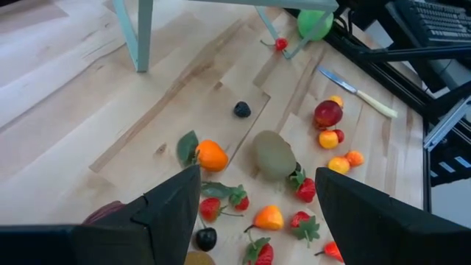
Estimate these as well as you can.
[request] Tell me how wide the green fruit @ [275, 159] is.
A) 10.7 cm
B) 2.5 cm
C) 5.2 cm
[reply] C)
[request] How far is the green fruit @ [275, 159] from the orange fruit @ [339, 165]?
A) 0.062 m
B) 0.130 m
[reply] B)
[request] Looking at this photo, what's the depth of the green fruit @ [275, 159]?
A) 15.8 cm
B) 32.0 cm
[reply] B)
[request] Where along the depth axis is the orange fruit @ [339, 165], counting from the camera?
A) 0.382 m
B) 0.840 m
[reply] A)
